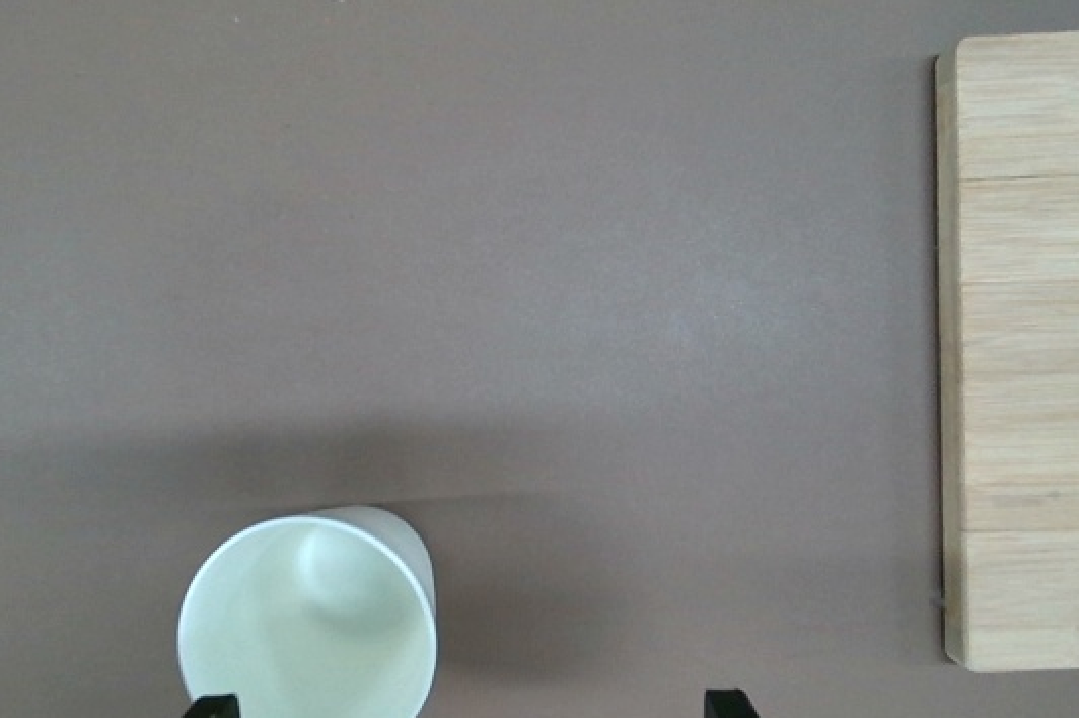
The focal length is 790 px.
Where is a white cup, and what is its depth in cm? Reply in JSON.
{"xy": [309, 607], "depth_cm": 30.6}
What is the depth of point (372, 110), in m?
0.299
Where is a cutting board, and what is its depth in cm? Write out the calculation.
Location: (1053, 120)
Opposite edges: (1052, 33), (1052, 668)
Apparent span = 668 − 33 = 635 px
Actual span ≈ 23.7 cm
Distance = focal length × actual span / apparent span = 790 × 23.7 / 635 = 29.5 cm
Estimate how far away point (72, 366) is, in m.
0.304
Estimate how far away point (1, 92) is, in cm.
29.8
